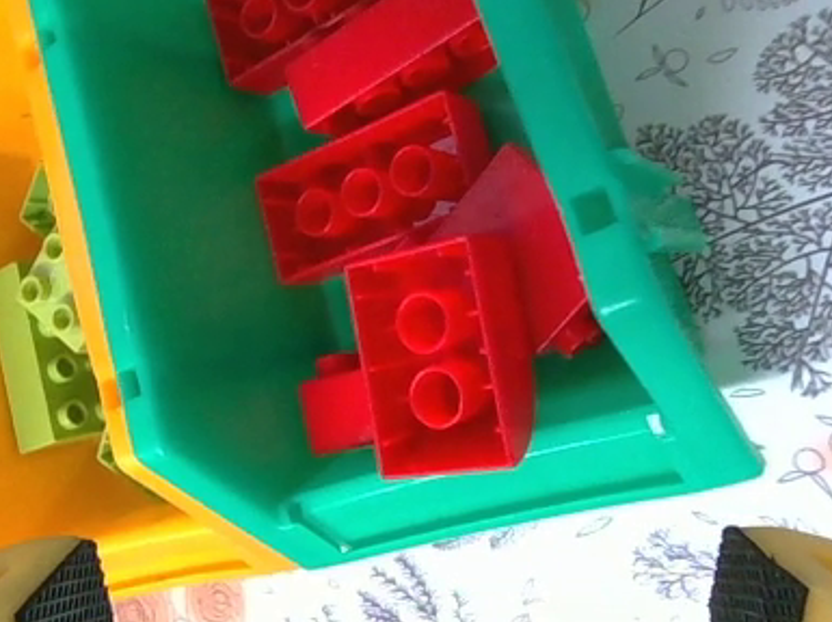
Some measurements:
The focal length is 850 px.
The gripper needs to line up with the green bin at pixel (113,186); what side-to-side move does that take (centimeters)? left by 6.7 cm
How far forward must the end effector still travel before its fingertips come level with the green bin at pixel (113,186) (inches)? about 4.6 in
